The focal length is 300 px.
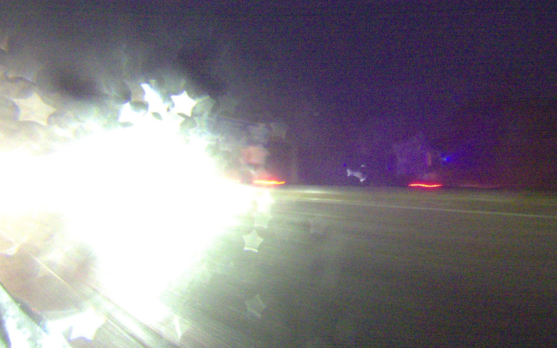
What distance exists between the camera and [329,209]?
40.1 feet

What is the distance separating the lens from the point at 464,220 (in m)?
9.50

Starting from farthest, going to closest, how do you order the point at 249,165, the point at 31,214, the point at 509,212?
the point at 249,165 → the point at 31,214 → the point at 509,212

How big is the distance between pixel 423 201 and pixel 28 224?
569 inches

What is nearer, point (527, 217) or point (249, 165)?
point (527, 217)

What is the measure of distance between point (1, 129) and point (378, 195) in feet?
44.3

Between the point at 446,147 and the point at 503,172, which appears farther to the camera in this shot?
the point at 446,147

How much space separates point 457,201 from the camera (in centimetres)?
1211

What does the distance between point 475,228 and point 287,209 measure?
21.8ft

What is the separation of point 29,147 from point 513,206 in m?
13.6

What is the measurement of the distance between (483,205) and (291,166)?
39.0 meters

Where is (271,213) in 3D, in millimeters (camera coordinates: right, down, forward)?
(-268, 1429, 11080)

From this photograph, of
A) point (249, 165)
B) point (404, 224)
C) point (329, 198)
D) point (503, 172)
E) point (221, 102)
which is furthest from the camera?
point (249, 165)

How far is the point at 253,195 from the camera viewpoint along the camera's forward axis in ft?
63.9

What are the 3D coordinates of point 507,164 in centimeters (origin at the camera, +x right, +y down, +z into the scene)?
(2479, -105, 3264)

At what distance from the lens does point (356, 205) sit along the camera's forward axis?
13627 mm

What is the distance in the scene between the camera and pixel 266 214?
10965mm

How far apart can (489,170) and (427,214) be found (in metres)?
29.9

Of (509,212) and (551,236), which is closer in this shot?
(551,236)

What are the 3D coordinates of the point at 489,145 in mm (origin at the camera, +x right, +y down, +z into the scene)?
(23896, -3086, 33974)

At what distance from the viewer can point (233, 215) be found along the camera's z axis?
35.6 feet

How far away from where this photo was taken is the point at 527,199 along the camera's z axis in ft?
35.1

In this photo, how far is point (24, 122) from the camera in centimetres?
354
